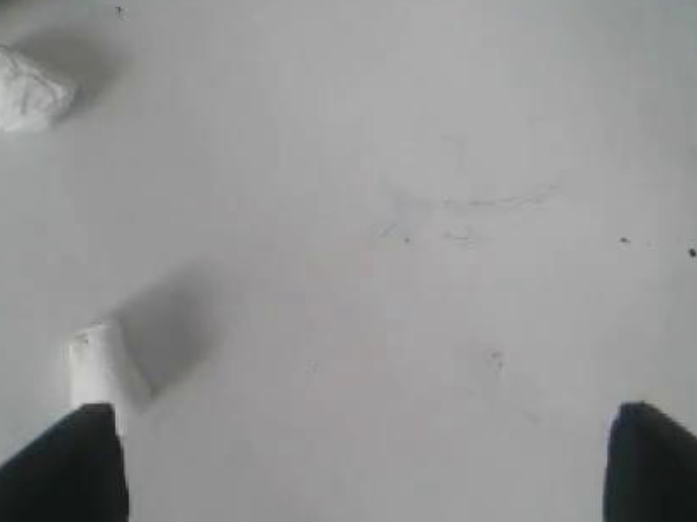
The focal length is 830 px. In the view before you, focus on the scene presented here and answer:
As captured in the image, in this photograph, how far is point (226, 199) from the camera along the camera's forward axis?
0.28m

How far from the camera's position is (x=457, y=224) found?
0.32 meters

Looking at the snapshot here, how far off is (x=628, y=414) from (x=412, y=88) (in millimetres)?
237

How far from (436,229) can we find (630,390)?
0.10 m

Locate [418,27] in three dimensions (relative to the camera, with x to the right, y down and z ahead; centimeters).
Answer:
(2.8, -9.6, 34.0)

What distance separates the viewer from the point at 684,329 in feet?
1.18

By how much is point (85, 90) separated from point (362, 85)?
4.07 inches

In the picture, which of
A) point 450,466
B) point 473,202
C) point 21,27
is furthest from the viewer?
point 473,202

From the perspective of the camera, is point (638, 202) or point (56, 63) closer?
point (56, 63)

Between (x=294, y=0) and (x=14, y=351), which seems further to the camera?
(x=294, y=0)

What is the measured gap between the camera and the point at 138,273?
0.866 ft

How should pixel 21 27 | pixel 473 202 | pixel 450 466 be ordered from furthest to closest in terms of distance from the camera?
pixel 473 202 > pixel 450 466 > pixel 21 27

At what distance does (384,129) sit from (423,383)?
98 mm

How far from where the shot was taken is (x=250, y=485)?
0.26m

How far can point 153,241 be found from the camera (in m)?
0.27

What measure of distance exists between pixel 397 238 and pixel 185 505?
120 millimetres

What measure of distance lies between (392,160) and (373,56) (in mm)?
43

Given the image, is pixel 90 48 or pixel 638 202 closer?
pixel 90 48

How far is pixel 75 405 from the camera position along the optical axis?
0.24m

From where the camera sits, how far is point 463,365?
307 mm

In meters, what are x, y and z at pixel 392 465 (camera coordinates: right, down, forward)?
(0.015, 0.069, 0.285)

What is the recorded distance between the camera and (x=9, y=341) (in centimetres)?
24.3

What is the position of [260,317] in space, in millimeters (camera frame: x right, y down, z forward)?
(-29, 19, 277)
